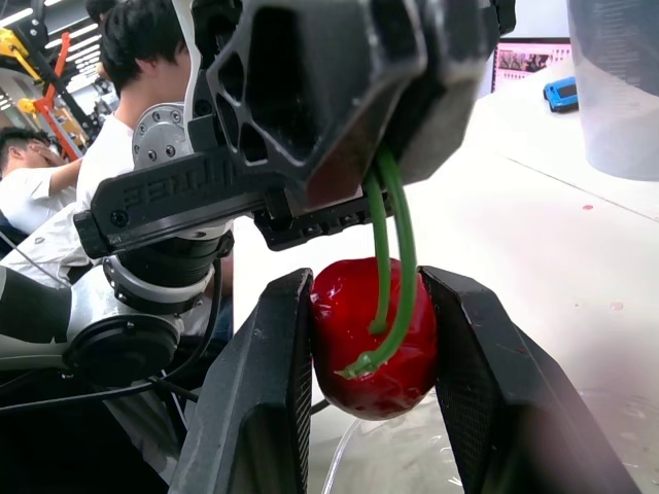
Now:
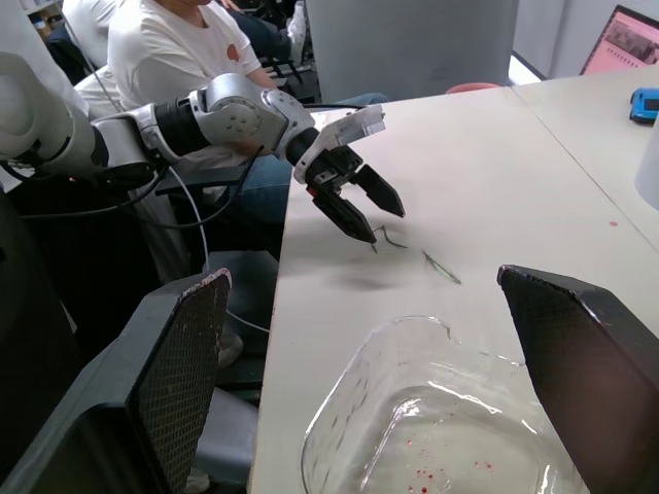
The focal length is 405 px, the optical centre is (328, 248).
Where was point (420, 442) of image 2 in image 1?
out of view
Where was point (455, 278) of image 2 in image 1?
hidden
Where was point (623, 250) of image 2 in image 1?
[615, 231]
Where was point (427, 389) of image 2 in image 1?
out of view
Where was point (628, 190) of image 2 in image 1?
[587, 172]
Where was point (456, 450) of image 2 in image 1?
out of view
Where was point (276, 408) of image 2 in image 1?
out of view
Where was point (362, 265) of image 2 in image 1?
hidden
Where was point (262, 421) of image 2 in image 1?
out of view
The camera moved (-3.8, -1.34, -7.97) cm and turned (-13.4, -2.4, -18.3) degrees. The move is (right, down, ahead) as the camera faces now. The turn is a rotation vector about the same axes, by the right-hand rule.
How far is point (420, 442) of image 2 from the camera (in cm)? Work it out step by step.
Match in image 1: out of view, so can't triangulate
Estimated depth ≈ 30.4 cm
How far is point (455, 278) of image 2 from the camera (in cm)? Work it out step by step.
Match in image 1: hidden, so can't triangulate
Estimated depth ≈ 41.7 cm
